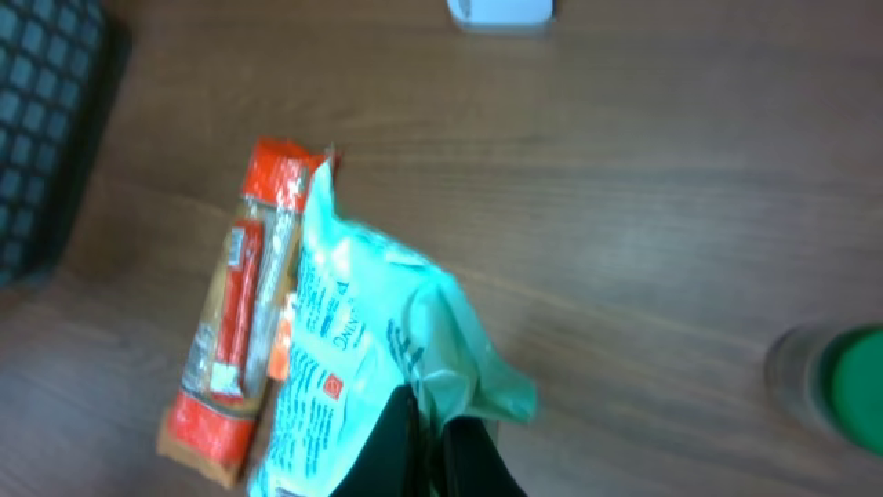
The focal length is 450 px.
Input: Before I go further, how long is the package at pixel (207,428)? In centimetres, please. Reply in plain English.
Output: The true length of the package at pixel (207,428), not its pixel size, is 29.8 centimeters.
Input: I'd like the distance from the camera to the white barcode at pixel (237,236). In centimetres, please. Reply in plain English.
Output: The distance from the camera to the white barcode at pixel (237,236) is 39.1 centimeters.
Input: What's the range from the camera to the package at pixel (207,428)? In centimetres, please. Reply in plain English.
Output: The package at pixel (207,428) appears at a camera distance of 38.1 centimeters.
